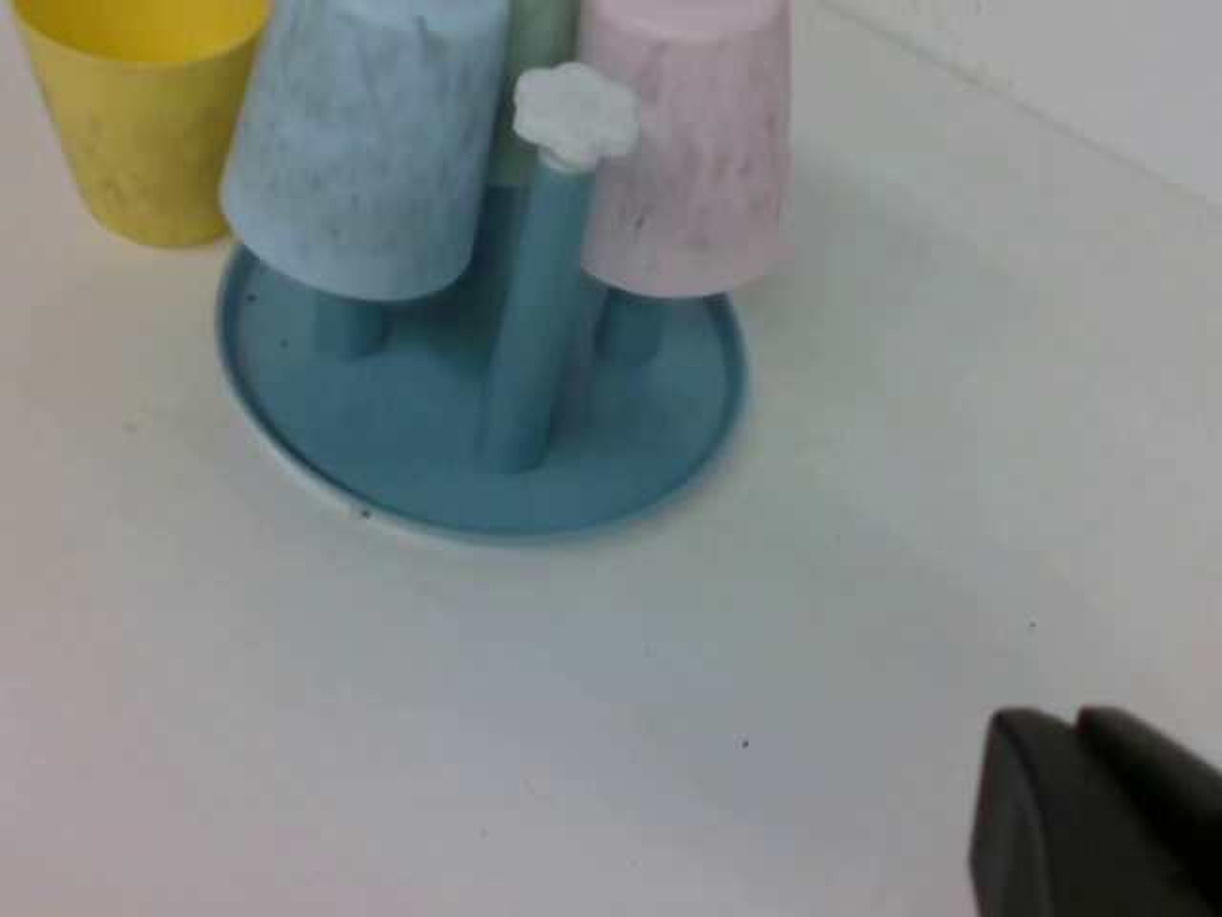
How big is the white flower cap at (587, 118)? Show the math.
True size: about 3.0 cm
Endpoints: (516, 118), (638, 118)
Apparent size = 638 - 516 = 122 px
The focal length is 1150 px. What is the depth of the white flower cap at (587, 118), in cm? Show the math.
Distance from the camera = focal length * true size / apparent size = 1150 * 3.0 / 122 = 28.3 cm
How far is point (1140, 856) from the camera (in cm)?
8.7
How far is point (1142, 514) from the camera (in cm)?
43.9
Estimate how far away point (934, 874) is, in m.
0.339
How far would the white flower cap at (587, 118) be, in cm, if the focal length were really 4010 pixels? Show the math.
Distance from the camera = focal length * true size / apparent size = 4010 * 3.0 / 122 = 98.6 cm
